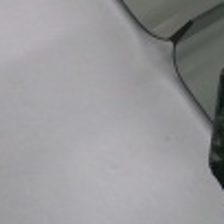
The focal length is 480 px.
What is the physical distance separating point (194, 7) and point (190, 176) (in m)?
0.058

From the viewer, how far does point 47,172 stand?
0.157m

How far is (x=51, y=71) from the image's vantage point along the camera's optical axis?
0.555 ft

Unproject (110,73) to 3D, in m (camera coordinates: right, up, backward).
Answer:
(-0.001, 0.014, -0.176)

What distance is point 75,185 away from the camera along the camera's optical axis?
15.8cm

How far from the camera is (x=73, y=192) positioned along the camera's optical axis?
0.157 meters

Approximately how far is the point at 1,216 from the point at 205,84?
0.273 ft

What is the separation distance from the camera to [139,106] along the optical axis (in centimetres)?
17.5

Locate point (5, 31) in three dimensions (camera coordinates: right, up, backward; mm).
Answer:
(-39, 29, -169)

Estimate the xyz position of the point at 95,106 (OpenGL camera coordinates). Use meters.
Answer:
(-0.006, 0.002, -0.170)

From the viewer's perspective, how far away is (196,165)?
17.4cm

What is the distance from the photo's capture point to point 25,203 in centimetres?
15.1

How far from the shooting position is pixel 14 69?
16.5 cm

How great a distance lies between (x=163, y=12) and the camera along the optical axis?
0.172 m
